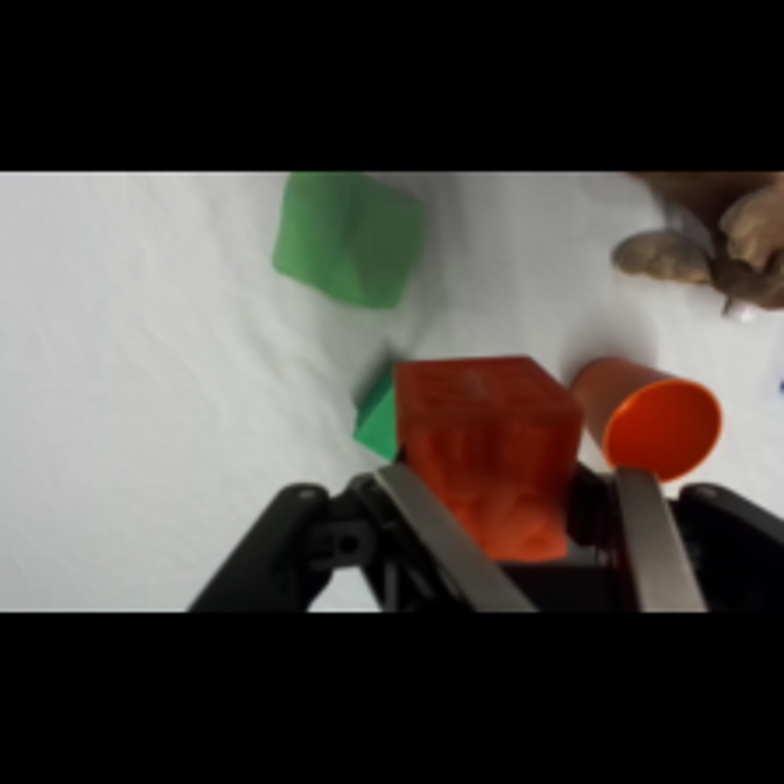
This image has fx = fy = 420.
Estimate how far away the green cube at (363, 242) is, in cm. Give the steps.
Physical size: about 9.6 cm
Edges: (285, 209), (414, 264)
Apparent size = sqrt((414 - 285)^2 + (264 - 209)^2) = 140 px
Distance = focal length * physical size / apparent size = 420 * 9.6 / 140 = 28.8 cm
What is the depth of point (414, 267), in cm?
32.2
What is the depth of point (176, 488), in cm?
38.6
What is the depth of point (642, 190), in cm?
30.7
